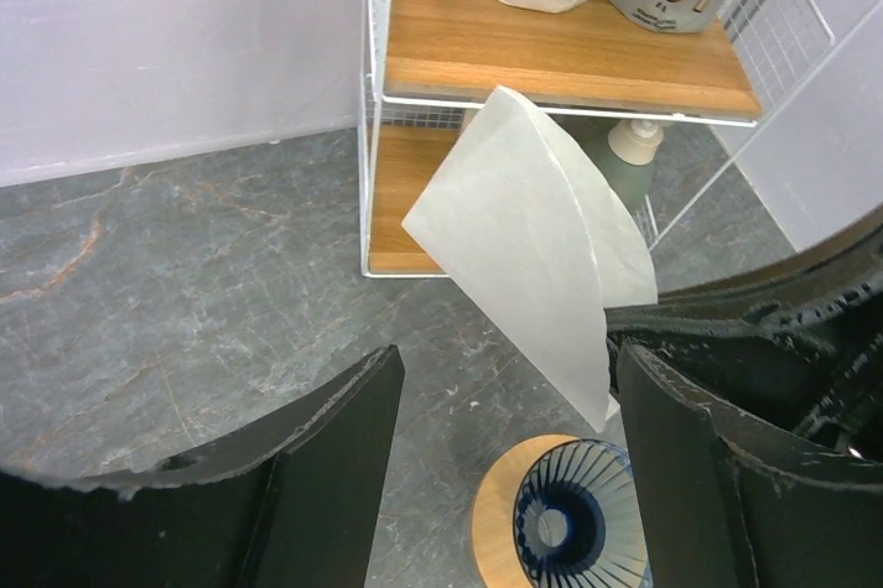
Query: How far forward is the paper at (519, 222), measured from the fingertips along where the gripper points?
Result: 1.5in
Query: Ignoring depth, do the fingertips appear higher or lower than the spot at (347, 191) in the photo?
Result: lower
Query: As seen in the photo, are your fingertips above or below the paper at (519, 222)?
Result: below
